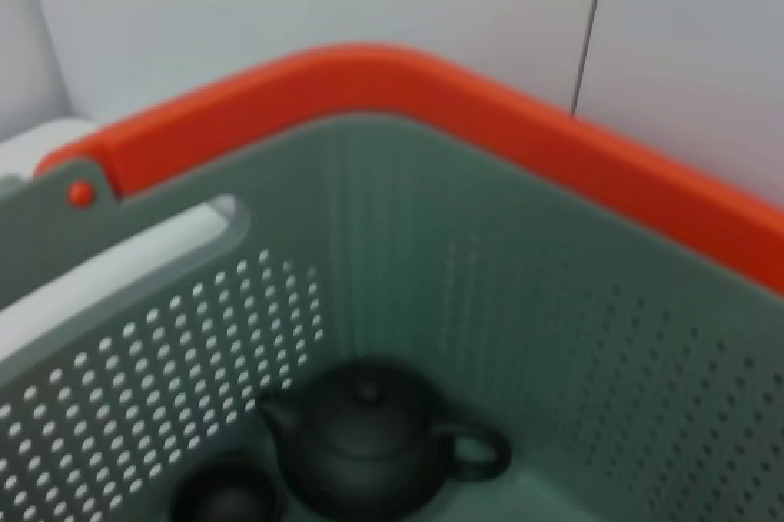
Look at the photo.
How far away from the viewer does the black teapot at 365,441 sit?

37.1 cm

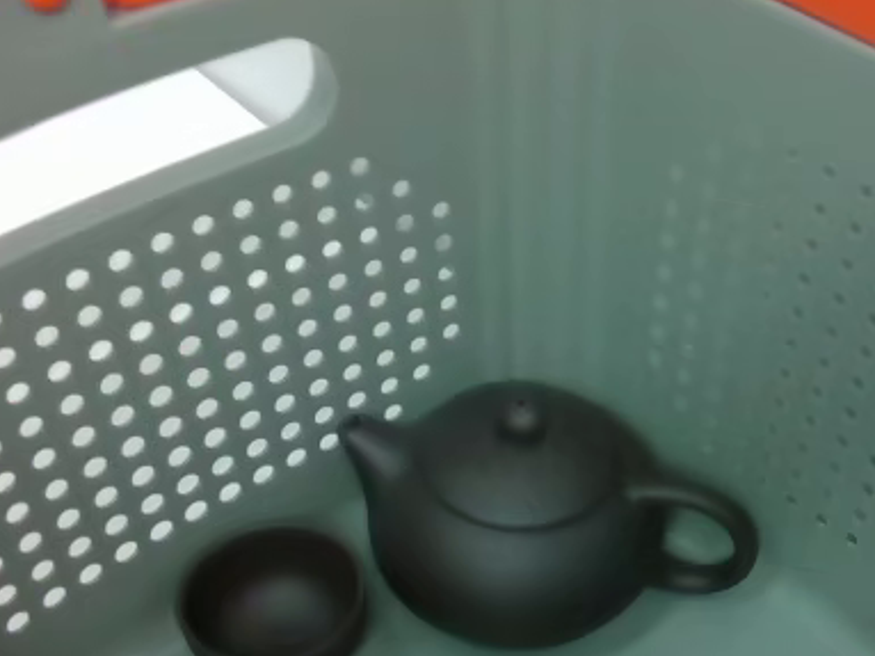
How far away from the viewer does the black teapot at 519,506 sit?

35.4 cm

